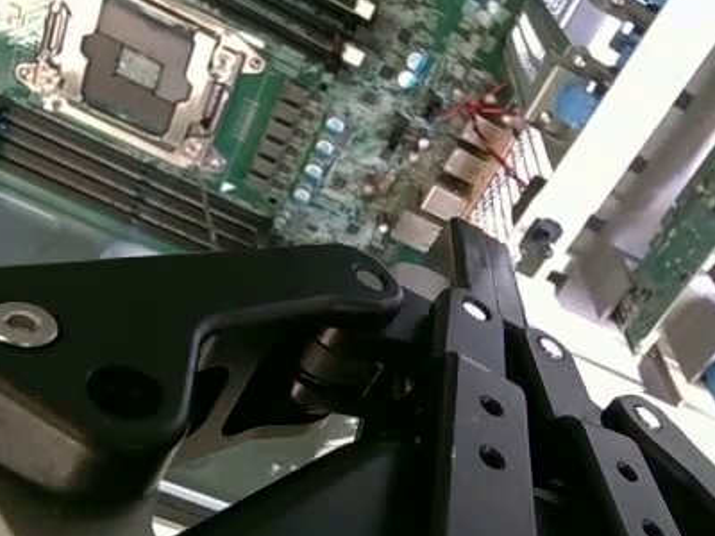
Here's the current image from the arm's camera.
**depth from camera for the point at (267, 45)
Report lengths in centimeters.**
approximately 33.1 centimeters

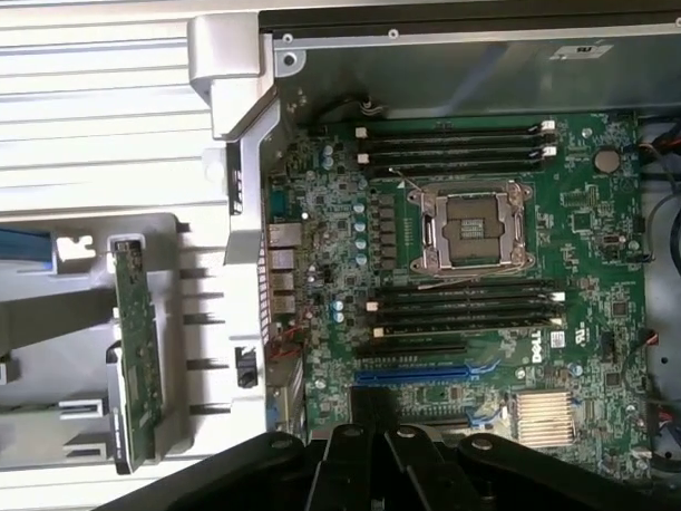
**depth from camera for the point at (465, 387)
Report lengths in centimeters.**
approximately 36.0 centimeters

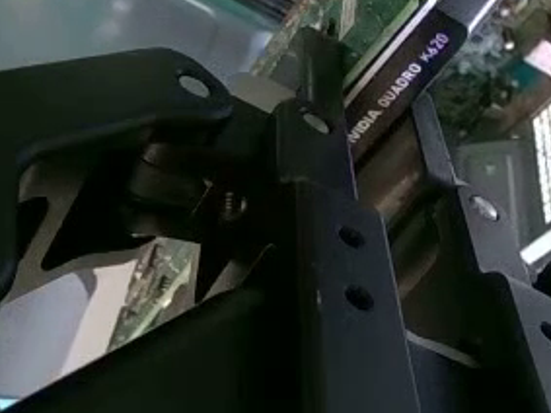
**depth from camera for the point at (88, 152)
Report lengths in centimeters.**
approximately 9.1 centimeters

